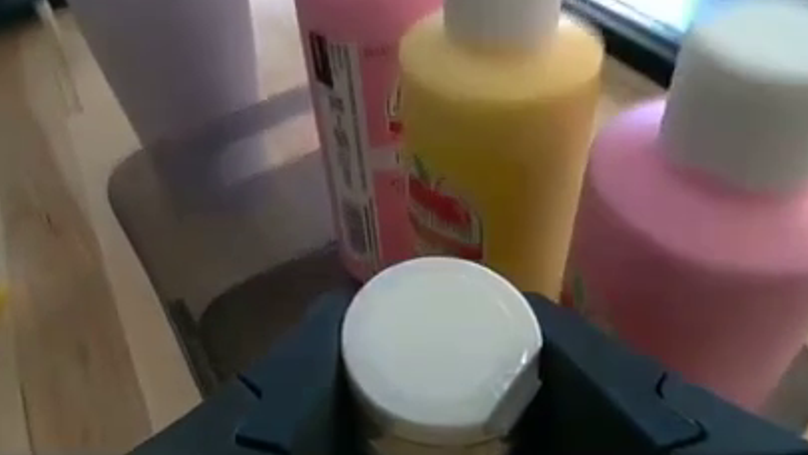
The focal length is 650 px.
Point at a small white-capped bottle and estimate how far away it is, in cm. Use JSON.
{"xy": [439, 344], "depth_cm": 7.8}
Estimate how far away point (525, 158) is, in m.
0.148
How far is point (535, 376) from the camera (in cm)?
8.4
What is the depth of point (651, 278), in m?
0.110
